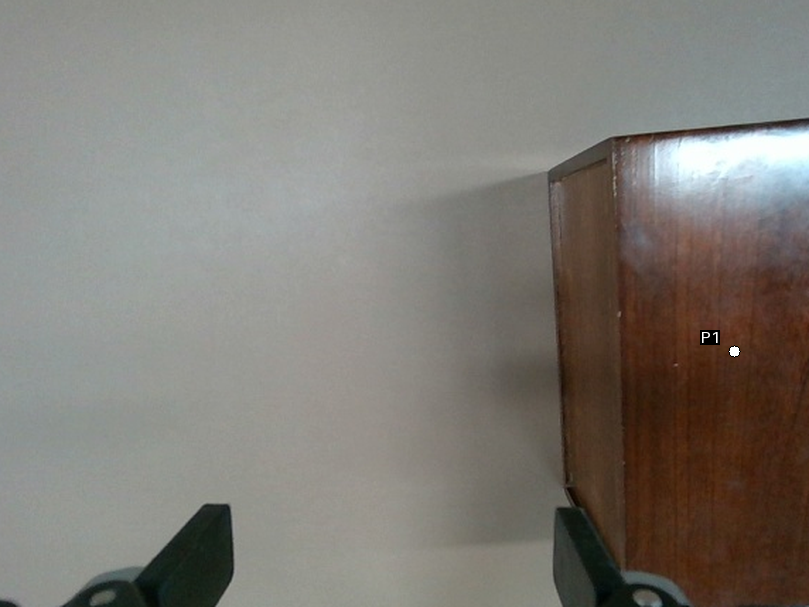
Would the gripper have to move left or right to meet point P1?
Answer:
Right, I think.
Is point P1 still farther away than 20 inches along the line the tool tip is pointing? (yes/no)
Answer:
No.
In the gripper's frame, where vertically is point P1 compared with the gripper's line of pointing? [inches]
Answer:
Go 1.1 inches up.
